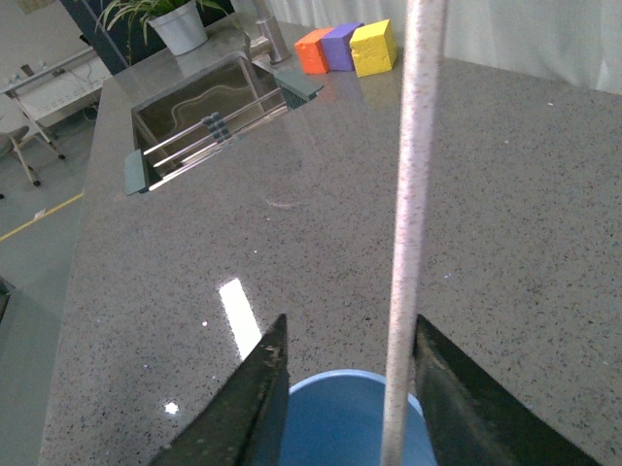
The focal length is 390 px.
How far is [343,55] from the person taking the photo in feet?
2.14

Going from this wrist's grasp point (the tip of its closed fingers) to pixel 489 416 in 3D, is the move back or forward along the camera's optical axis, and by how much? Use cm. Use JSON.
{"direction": "back", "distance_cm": 3.5}

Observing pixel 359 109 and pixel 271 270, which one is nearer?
pixel 271 270

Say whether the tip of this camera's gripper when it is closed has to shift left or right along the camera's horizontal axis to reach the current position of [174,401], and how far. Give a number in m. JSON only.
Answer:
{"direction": "left", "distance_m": 0.116}

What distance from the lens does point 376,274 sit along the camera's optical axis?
325 mm

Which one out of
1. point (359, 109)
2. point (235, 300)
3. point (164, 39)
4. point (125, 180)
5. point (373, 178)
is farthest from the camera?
point (164, 39)

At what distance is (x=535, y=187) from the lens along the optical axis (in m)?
0.33

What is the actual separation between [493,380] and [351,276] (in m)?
0.26

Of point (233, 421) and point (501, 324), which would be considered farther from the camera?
point (501, 324)

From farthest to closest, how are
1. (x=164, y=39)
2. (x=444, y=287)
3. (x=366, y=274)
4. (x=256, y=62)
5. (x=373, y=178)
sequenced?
(x=164, y=39), (x=256, y=62), (x=373, y=178), (x=366, y=274), (x=444, y=287)

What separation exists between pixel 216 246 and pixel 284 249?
9.4 cm

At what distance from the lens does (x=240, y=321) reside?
34.2 centimetres

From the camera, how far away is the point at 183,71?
114.7cm

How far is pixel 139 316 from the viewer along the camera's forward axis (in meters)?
0.40

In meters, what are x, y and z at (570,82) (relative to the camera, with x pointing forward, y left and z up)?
(0.420, -0.284, 0.171)

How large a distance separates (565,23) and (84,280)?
0.62m

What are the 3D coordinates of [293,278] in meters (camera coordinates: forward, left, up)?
(0.358, 0.016, -0.037)

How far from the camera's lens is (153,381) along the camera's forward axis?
329 millimetres

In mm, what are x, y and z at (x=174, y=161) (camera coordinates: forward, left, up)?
(785, 279, 155)

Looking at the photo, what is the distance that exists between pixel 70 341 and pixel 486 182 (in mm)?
450

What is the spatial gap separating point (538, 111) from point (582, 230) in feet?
0.60

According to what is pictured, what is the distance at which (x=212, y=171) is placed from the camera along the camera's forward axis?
589 millimetres

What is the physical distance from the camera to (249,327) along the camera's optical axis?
33.4cm

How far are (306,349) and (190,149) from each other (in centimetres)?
60.9

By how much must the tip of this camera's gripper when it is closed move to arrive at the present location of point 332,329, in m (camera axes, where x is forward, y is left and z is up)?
(0.200, -0.009, -0.049)

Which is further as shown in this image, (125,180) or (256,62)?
(256,62)

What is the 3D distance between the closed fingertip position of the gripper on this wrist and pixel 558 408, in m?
0.18
